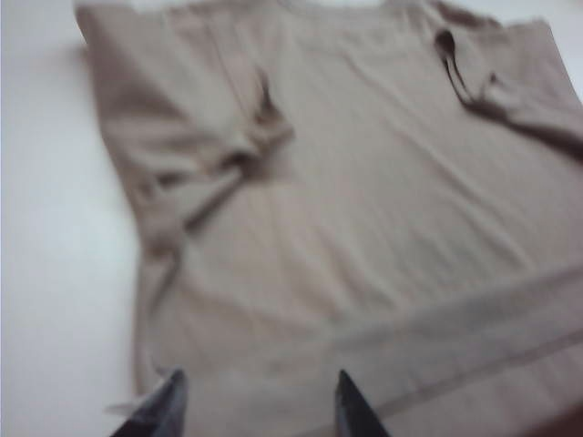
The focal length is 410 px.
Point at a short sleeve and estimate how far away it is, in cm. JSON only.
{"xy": [187, 109], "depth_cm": 30.3}
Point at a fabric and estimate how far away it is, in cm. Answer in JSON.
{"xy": [352, 181], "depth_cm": 34.5}
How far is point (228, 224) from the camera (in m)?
0.296
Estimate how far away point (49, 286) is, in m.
0.249
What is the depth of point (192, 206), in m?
0.285
